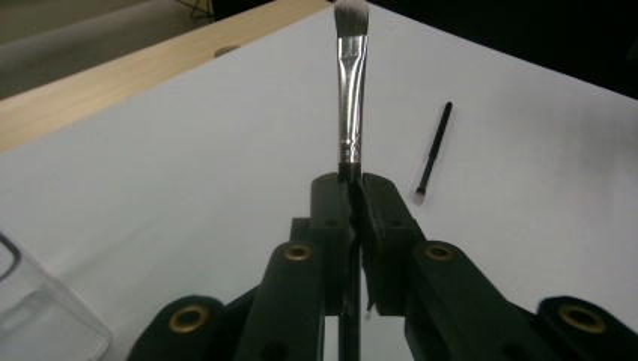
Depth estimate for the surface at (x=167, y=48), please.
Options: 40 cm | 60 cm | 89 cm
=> 40 cm
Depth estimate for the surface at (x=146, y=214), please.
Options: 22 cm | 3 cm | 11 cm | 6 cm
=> 22 cm
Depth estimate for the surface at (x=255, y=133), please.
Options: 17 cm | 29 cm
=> 29 cm
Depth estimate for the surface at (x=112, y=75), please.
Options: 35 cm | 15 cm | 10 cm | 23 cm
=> 35 cm
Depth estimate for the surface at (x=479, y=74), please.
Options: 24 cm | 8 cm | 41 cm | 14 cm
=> 41 cm
